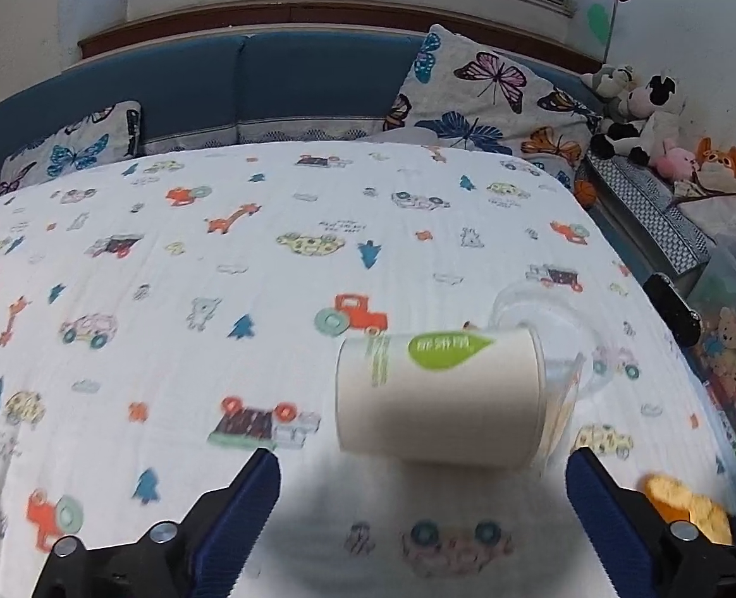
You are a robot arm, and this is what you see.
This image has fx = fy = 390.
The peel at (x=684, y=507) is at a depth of 14 centimeters.
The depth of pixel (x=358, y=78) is 97 centimeters.
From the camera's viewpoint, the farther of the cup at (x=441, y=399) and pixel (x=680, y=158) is pixel (x=680, y=158).
